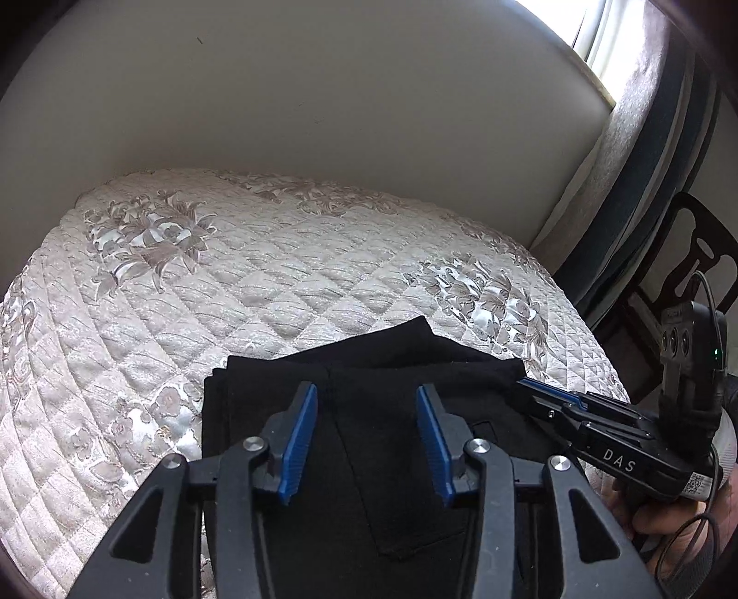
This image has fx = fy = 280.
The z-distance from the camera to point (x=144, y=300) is 145 mm.
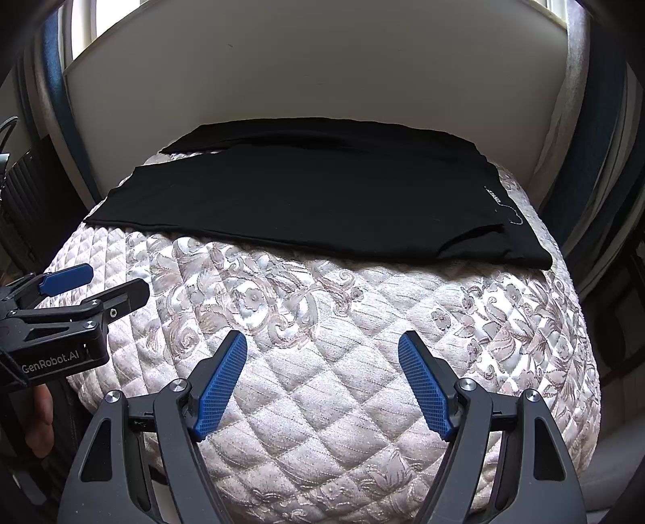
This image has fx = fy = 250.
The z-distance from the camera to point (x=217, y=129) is 422 mm.
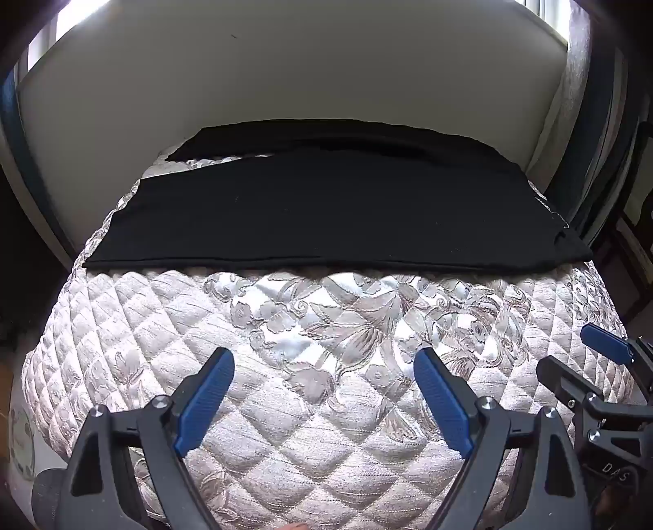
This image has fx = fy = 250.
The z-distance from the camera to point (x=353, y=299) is 165 mm.
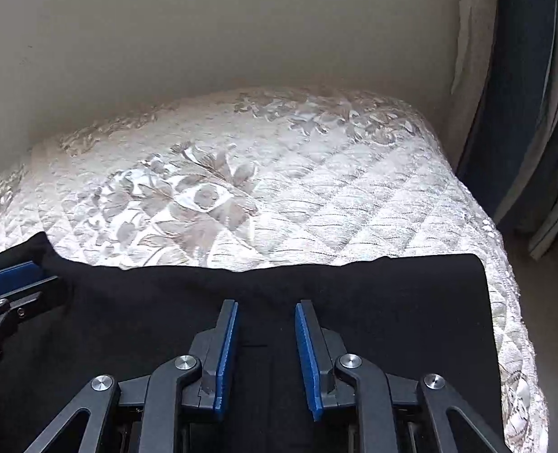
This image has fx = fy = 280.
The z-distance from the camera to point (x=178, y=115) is 304 mm.
